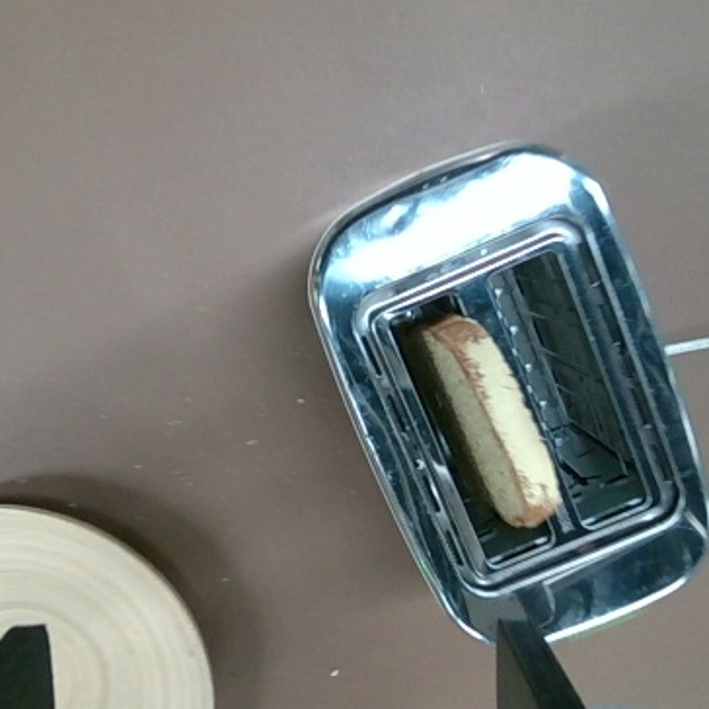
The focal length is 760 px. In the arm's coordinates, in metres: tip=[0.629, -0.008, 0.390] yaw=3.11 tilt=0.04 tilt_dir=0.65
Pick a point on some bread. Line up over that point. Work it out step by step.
Bread: at (482, 419)
Where the gripper would land: (321, 369)
Offset right in the image ≈ 0.082 m
Offset up in the image ≈ 0.004 m
Image right, in the arm's axes = (cos(yaw), sin(yaw)) = (cos(3.11), sin(3.11)) = (-1.000, 0.032)
Image up, in the arm's axes = (-sin(yaw), cos(yaw)) = (-0.032, -1.000)
Move = offset right * image right + offset up * image up = 0.082 * (-1.000, 0.032) + 0.004 * (-0.032, -1.000) = (-0.082, -0.001) m
New position = tip + move = (0.629, -0.008) + (-0.082, -0.001) = (0.547, -0.009) m
Length of the move = sqrt((-0.082)^2 + (-0.001)^2) = 0.082 m
Lined up before the move (within 0.02 m)? 0.082 >= 0.02, so no
